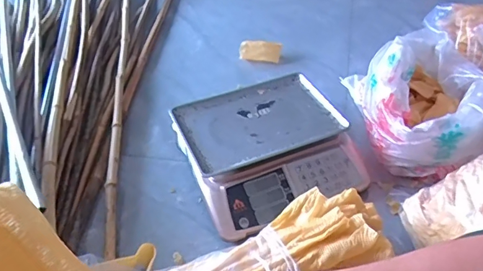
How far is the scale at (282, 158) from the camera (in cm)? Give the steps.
Edges: (195, 179), (346, 119)
Physical span ≈ 35.2 cm
Span in the image = √((346 − 195)² + (179 − 119)²) = 162 px
Focal length ≈ 440 px
Depth = focal length × physical span ÷ span in the image = 440 × 35.2 ÷ 162 = 95.6 cm
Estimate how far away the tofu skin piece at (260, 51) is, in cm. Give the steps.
Edges: (239, 49), (280, 53)
Physical span ≈ 12.2 cm
Span in the image = √((280 − 239)² + (53 − 49)²) = 41 px
Depth = focal length × physical span ÷ span in the image = 440 × 12.2 ÷ 41 = 130.9 cm
